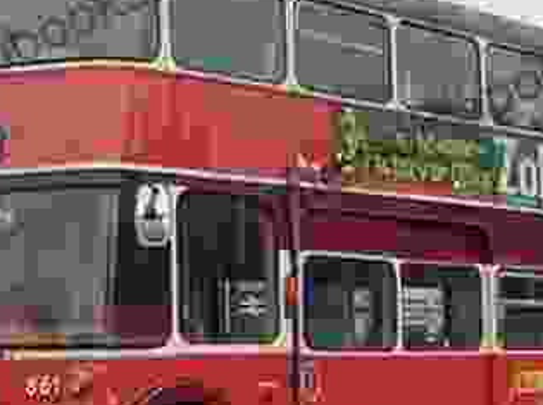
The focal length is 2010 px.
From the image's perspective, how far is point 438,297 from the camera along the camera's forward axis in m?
14.8

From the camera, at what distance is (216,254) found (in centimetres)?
1234

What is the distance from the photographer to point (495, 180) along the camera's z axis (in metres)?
15.5

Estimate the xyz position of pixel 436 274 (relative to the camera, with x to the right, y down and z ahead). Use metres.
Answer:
(1.22, 0.53, 14.79)

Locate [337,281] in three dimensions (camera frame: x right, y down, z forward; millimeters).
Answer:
(443, 536, 13597)

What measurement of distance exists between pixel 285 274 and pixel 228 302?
25.6 inches

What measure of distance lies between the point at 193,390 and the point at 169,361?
0.88ft

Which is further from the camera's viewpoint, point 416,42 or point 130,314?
point 416,42

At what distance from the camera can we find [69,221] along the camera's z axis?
454 inches

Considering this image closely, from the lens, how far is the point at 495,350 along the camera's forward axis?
15.4 m

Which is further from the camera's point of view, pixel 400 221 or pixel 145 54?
pixel 400 221

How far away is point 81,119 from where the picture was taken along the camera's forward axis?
38.4 ft

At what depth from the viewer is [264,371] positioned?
12.7m

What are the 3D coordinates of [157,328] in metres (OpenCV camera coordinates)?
(-0.66, 0.73, 11.71)

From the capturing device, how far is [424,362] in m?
14.5

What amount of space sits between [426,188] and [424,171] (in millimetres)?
126

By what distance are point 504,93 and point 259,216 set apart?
12.2 feet

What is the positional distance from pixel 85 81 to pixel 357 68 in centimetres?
281

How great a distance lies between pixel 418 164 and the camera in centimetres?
1456

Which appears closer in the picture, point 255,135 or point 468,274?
point 255,135

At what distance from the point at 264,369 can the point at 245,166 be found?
4.24 ft
